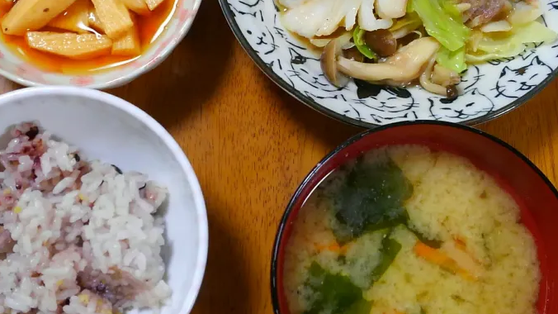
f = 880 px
Question: Camera-to-white rice bowl at (63, 261) range? Reply in plain English.
Answer: Looks like 0.322 meters.

Question: Taking depth into account, what's the distance between the shimeji mushroom at (393, 64) and the white rice bowl at (63, 261)? Reply in plain English.
Answer: About 0.151 meters apart.

